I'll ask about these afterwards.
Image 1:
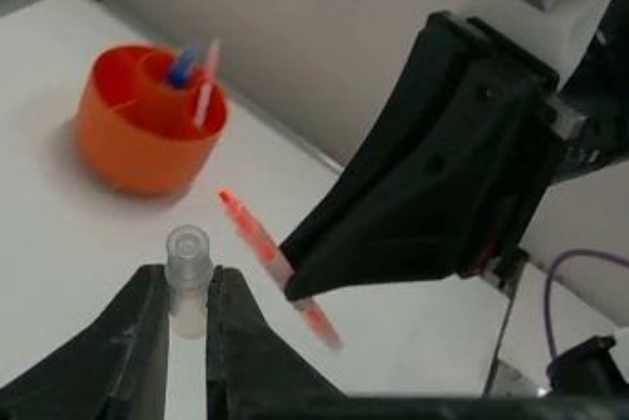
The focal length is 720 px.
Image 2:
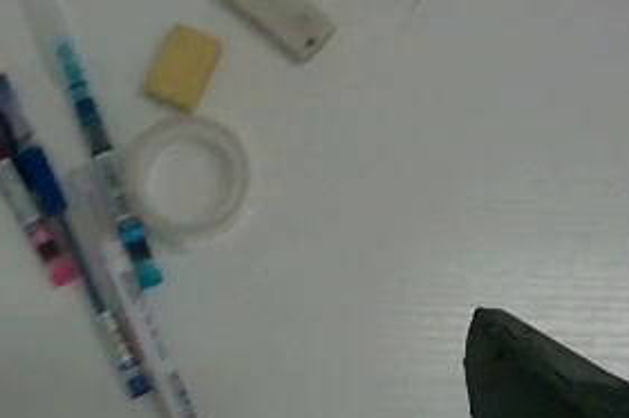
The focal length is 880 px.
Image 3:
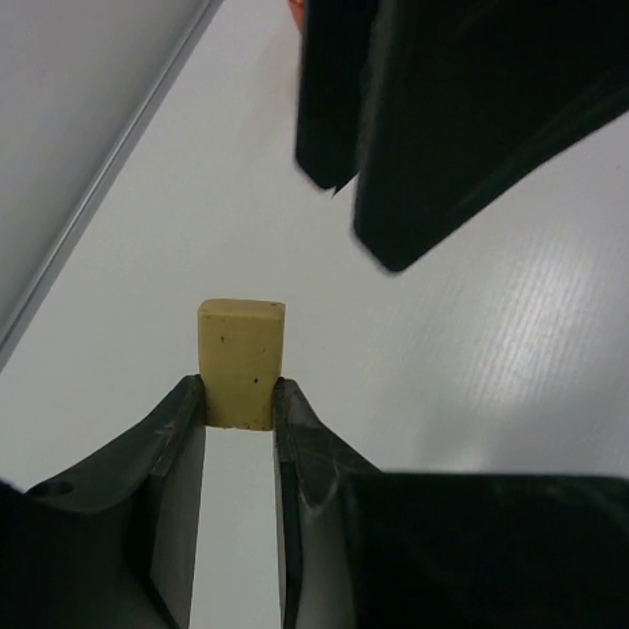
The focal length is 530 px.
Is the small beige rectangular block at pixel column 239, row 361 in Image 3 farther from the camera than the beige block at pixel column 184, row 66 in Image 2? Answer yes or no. no
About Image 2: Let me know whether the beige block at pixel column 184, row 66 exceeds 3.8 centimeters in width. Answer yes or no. no
